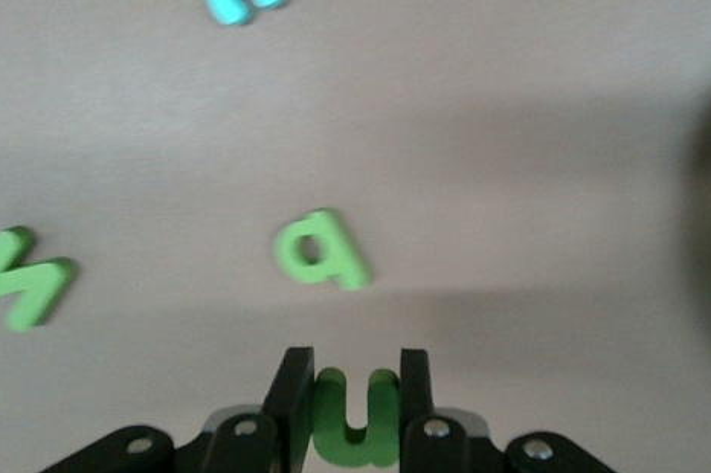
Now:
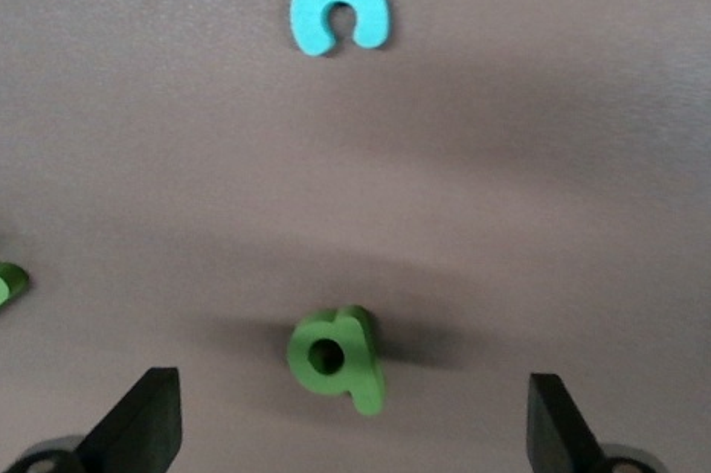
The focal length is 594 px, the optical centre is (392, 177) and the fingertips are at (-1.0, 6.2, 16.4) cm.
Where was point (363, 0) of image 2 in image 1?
out of view
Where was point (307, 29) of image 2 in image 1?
[223, 4]
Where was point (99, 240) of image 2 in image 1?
[121, 217]
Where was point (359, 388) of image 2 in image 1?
[343, 268]
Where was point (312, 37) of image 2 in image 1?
[227, 11]
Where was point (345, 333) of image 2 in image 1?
[318, 226]
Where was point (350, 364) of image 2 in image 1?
[329, 249]
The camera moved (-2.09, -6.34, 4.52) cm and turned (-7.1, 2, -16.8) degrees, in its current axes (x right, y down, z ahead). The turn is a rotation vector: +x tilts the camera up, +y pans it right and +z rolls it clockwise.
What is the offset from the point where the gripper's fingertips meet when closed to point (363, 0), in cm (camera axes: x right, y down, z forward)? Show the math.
In image 1: out of view, so can't triangulate
Estimated depth ~ 14.8 cm
Right of the camera = (x - centre x) * depth / focal length = (363 - 392) * 14.8 / 594 = -0.7 cm
Down from the camera = (y - centre y) * depth / focal length = (0 - 177) * 14.8 / 594 = -4.4 cm
Offset = (right, down, depth) - fingertips = (-0.7, -4.4, 14.8) - (-1.0, 6.2, 16.4) = (0.3, -10.6, -1.6) cm
If I closed now, would that point be between the fingertips? no
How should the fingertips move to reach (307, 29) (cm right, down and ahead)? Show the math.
In image 1: (223, 4)
Lens distortion: small
With the camera's turn undone = (223, 4) rotated by (7.1, -2, 16.8) degrees = (264, -128)
Shift in y = -128 - 29 = -157 px
Pixels from centre = -128 - 177 = -305 px
Depth = (focal length * move down - pixels from centre * move ahead) / shift = (594 * (-6.34) - (-305) * 4.52) / (-157) = (-3765.96 - (-1378.6)) / (-157) = -2387.36 / (-157) = 15.2 cm
Right of the camera = (x - centre x) * depth / focal length = (307 - 392) * 15.2 / 594 = -2.2 cm
Down from the camera = (y - centre y) * depth / focal length = (29 - 177) * 15.2 / 594 = -3.8 cm
Offset = (right, down, depth) - fingertips = (-2.2, -3.8, 15.2) - (-1.0, 6.2, 16.4) = (-1.2, -10.0, -1.2) cm
If I closed now, would that point be between the fingertips? no
